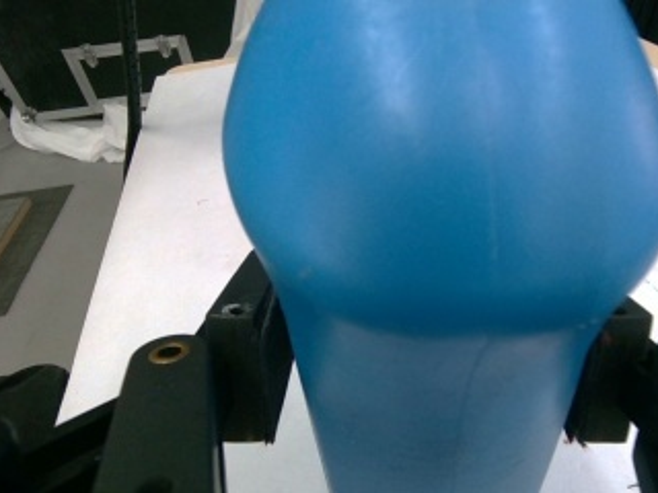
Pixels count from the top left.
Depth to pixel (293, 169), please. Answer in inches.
2.0 in or so.

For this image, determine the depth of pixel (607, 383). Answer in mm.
Maybe 72 mm.

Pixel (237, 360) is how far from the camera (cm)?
Around 7.5 cm.

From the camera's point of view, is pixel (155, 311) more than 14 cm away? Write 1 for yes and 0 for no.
1

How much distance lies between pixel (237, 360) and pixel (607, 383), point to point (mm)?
~63 mm

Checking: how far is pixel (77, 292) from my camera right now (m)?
1.247 m or so.

